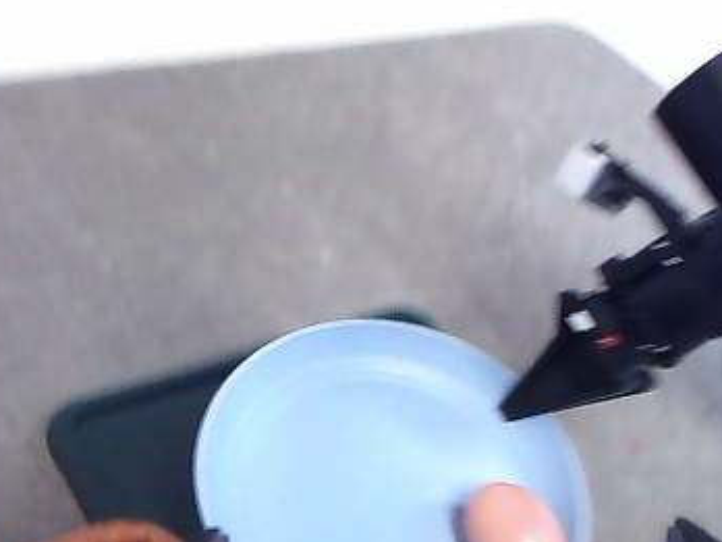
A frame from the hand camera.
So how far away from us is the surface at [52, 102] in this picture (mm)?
821 mm.
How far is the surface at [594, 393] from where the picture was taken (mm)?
537 mm.
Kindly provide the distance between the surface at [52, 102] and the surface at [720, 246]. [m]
0.575 m.
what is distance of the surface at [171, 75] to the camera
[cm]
89.3 cm.
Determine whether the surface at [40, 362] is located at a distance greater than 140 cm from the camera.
No.
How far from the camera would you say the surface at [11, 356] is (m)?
0.601 m.
